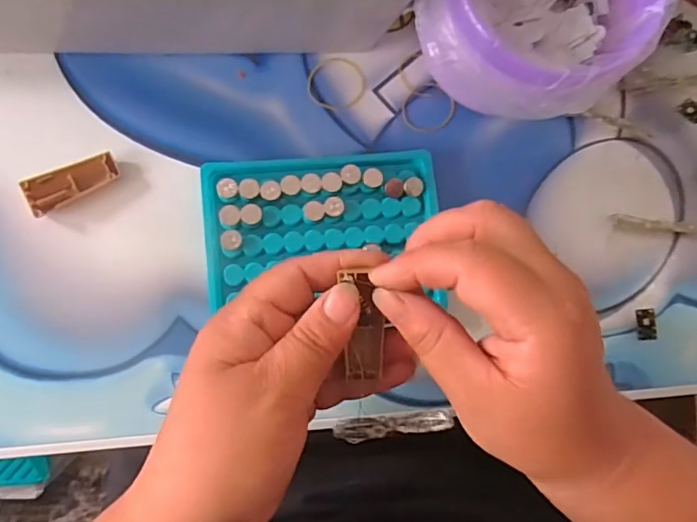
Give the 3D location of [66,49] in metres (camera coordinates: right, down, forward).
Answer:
(-0.162, -0.121, 0.300)

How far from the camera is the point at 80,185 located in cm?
28.9

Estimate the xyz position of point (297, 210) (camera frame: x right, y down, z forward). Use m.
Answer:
(-0.029, -0.029, 0.302)

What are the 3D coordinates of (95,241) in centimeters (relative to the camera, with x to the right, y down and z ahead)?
(-14.1, -1.1, 29.2)

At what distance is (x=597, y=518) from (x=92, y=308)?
10.45 inches

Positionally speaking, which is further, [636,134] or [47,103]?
[636,134]

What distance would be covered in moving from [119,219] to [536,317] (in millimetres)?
225

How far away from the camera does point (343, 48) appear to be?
1.053 ft

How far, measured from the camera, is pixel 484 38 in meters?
0.24

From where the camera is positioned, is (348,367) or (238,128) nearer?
(348,367)

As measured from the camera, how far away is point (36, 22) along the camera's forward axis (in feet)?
0.93

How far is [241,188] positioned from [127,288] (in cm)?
8.5

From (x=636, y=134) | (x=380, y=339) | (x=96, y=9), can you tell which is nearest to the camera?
(x=380, y=339)

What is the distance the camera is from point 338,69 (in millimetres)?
322

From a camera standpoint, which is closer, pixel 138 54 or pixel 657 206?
pixel 138 54

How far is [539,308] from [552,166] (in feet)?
0.57

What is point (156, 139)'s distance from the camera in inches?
11.91

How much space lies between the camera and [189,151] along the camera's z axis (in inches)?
12.01

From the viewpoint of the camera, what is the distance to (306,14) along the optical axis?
0.29 metres

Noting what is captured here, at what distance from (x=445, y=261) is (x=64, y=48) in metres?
0.25

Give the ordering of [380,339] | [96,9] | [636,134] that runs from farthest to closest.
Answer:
[636,134]
[96,9]
[380,339]

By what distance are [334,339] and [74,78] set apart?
22.2cm

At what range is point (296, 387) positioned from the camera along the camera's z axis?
0.21 m
